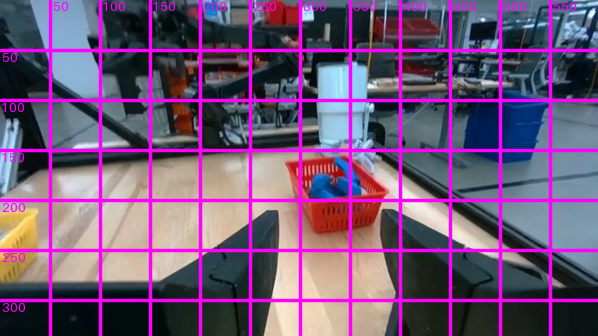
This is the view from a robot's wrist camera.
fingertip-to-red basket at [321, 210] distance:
0.286 m.
